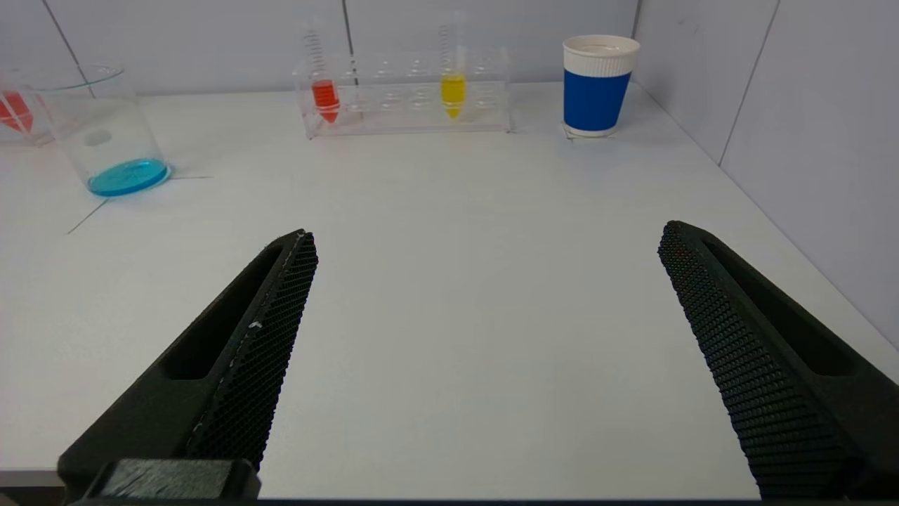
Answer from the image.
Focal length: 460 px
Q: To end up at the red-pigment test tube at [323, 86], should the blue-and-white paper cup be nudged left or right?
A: Left.
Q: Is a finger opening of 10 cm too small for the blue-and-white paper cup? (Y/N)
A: N.
